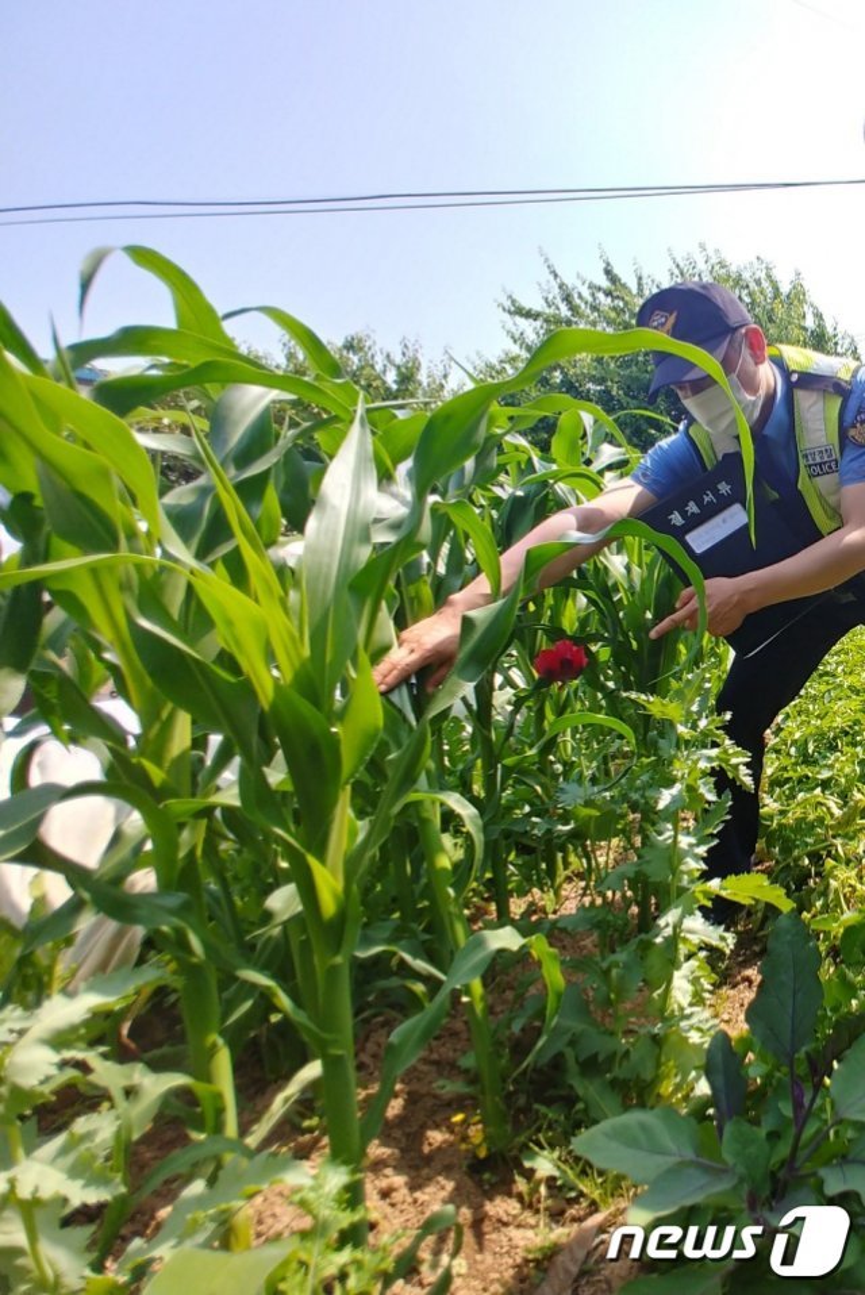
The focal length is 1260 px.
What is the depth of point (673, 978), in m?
1.492
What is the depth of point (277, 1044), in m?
1.709
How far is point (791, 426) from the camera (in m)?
2.165
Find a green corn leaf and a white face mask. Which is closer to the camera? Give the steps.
Green corn leaf: pixel (339, 552), depth ≈ 131.7 cm
White face mask: pixel (721, 406), depth ≈ 219.6 cm
Compare the depths: 131.7 < 219.6
Closer to the camera: green corn leaf
